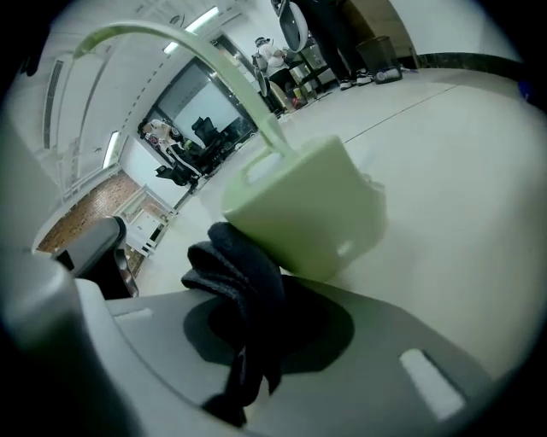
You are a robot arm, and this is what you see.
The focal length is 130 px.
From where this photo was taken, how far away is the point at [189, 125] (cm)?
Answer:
264.2 centimetres.
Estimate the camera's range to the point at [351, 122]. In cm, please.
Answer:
29.4 centimetres.
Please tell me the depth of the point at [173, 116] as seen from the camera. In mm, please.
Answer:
2401 millimetres.
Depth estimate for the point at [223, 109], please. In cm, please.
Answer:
255.0 centimetres.
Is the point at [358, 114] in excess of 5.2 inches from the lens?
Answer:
Yep.
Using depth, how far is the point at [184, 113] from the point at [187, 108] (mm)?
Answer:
163 millimetres.
